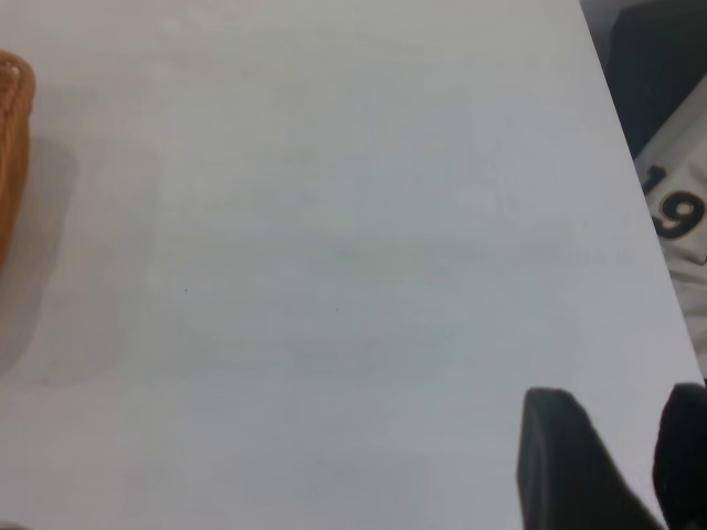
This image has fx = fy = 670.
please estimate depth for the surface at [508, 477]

421 mm

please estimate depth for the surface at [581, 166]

556 mm

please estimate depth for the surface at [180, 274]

474 mm

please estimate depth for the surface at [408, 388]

445 mm

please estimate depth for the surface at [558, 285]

496 mm

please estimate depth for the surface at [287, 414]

429 mm

